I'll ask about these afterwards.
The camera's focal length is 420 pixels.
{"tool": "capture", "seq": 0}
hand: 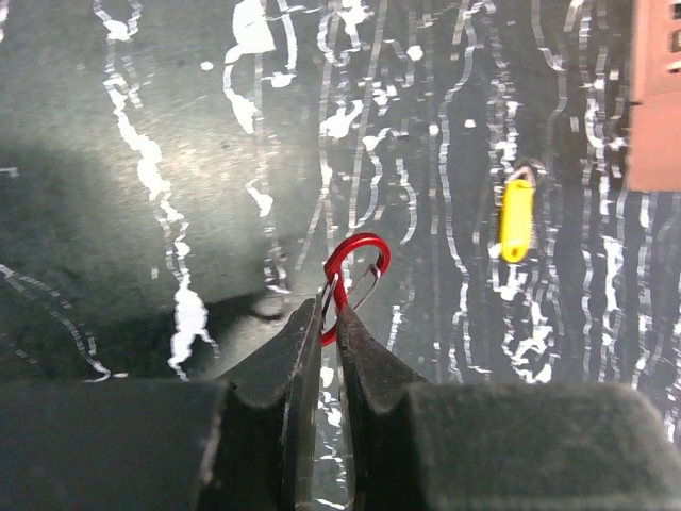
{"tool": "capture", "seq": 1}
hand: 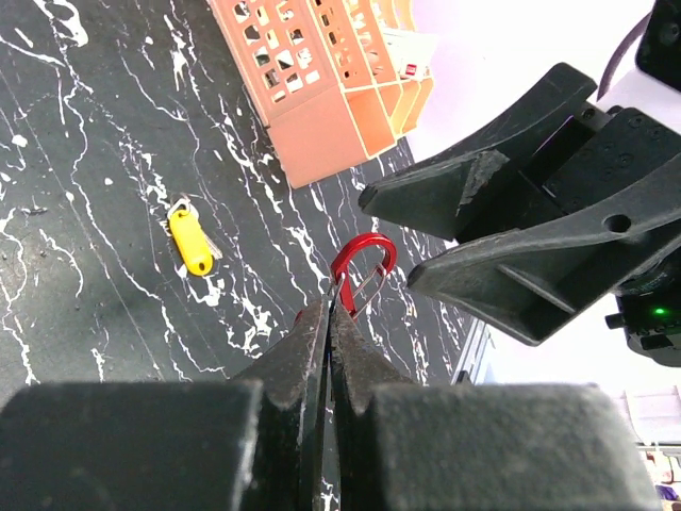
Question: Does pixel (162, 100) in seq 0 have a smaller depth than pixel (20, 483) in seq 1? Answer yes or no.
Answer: No.

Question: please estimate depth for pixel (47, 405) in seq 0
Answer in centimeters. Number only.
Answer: 3.3

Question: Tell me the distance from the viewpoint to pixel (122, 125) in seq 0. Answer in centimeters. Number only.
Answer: 13.2

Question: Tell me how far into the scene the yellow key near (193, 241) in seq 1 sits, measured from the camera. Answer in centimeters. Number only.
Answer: 29.5

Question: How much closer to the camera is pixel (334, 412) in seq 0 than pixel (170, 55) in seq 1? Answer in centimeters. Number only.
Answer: 13.1

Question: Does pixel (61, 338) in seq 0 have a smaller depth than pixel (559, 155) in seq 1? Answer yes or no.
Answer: Yes.

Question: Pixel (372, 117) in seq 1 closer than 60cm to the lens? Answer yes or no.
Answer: Yes.

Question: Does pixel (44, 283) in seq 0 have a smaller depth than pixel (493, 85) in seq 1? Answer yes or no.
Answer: Yes.

